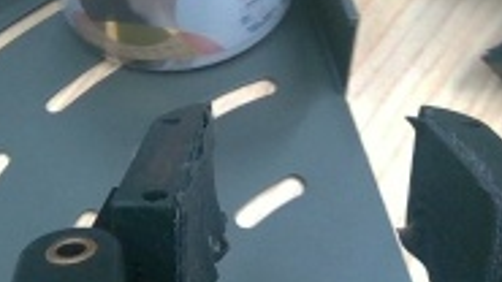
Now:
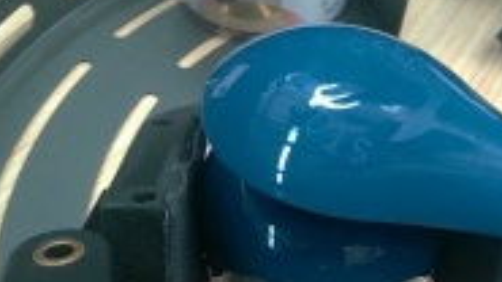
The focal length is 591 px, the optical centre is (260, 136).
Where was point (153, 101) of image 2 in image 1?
[3, 163]
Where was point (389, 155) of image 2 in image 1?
moved
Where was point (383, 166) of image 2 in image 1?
moved
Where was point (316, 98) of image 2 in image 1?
out of view
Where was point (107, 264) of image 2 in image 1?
on the gripper
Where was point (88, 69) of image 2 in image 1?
out of view
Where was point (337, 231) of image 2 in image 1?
moved
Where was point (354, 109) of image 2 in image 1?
out of view
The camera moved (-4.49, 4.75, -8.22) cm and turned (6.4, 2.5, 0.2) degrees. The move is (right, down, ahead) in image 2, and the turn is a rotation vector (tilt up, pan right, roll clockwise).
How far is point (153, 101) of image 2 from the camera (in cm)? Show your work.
In image 1: (3, 163)
Lens distortion: small
Corrected for the turn = (3, 163) rotated by (-6.4, -2.5, -0.2) degrees = (-31, 232)
Parallax in x = -31 − 153 = -184 px
Pixels from centre = -31 − 260 = -291 px
Depth = (focal length × move right − pixels from centre × move ahead) ÷ parallax = (591 × (-4.49) − (-291) × (-8.22)) ÷ (-184) = (-2653.59 − 2392.02) ÷ (-184) = -5045.61 ÷ (-184) = 27.4 cm
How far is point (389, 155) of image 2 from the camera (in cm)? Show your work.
In image 1: it moved, so can't triangulate
Depth ≈ 7.7 cm
